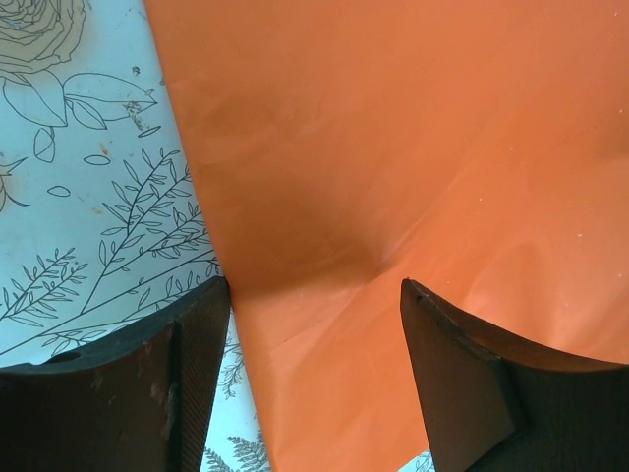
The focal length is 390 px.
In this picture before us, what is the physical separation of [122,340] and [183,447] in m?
0.04

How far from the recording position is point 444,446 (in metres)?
0.10

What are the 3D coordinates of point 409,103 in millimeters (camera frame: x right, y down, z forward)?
(39, -53, 153)

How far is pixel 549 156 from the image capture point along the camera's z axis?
18.8cm

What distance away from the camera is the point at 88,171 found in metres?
0.12

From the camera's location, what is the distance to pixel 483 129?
0.17 metres

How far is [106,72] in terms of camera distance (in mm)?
117

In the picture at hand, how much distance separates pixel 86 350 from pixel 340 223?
0.332 ft

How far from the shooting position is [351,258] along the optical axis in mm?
164

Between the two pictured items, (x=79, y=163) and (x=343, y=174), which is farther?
(x=343, y=174)

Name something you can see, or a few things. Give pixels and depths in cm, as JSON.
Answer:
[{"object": "paper", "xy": [393, 147], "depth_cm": 15.6}]

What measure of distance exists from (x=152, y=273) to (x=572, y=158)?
205 millimetres

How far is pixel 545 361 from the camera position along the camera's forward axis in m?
0.07

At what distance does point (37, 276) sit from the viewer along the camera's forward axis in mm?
128

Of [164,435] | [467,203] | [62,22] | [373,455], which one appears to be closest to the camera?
[164,435]

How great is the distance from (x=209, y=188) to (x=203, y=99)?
0.03 metres

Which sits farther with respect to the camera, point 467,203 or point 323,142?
point 467,203

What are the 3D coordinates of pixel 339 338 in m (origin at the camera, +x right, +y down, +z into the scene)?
(0.013, 0.046, 0.174)
